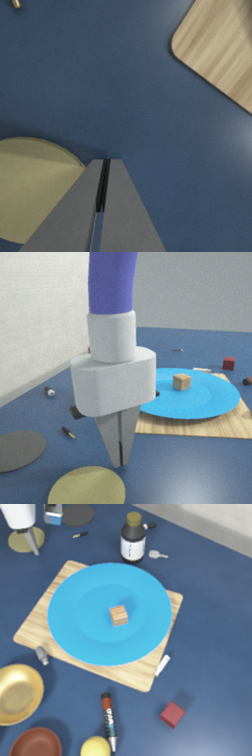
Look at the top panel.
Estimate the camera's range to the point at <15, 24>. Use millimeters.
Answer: about 86 millimeters
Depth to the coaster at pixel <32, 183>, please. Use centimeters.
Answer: about 11.2 centimeters
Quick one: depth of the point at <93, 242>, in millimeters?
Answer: about 138 millimeters
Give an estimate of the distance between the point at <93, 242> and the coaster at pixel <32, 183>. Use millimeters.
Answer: about 75 millimeters
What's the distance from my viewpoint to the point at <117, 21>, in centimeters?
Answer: about 8.8 centimeters
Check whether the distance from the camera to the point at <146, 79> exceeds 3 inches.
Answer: yep
